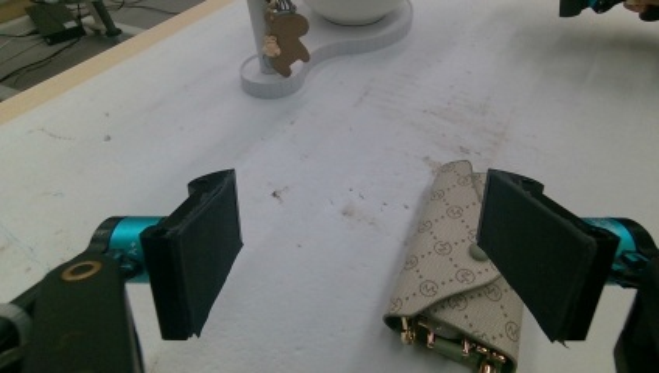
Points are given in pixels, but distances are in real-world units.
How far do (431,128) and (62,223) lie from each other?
27.1 centimetres

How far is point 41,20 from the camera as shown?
1.649 meters

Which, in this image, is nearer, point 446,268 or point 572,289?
point 572,289

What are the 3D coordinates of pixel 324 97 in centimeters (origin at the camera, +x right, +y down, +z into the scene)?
(-0.5, -7.9, 30.0)

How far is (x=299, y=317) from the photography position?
178 millimetres

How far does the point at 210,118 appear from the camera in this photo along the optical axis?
283mm

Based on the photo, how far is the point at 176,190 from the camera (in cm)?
23.4

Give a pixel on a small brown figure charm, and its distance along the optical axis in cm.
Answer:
(286, 38), 27.1 cm

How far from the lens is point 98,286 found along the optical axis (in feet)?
0.197

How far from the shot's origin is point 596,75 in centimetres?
32.3

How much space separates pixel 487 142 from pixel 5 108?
0.423 m

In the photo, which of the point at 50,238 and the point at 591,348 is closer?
the point at 591,348

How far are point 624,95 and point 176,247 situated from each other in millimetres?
386

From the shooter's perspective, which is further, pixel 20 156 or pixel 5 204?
pixel 20 156

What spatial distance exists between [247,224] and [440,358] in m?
0.132

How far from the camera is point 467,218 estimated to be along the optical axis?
0.589 ft

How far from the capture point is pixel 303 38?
0.340 m

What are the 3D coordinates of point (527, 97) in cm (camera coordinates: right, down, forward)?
(17.7, -8.0, 30.0)
